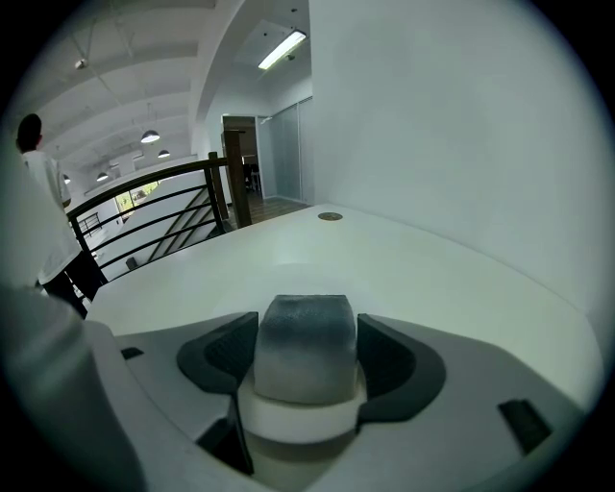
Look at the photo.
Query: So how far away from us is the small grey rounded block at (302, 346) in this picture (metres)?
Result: Roughly 0.073 m from the viewpoint.
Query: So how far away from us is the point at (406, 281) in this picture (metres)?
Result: Roughly 0.167 m from the viewpoint.
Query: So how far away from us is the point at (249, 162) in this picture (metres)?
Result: Roughly 4.649 m from the viewpoint.
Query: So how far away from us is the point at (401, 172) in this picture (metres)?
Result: Roughly 0.280 m from the viewpoint.
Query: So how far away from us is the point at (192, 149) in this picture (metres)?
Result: Roughly 3.465 m from the viewpoint.
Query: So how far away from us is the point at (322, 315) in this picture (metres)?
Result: Roughly 0.089 m from the viewpoint.
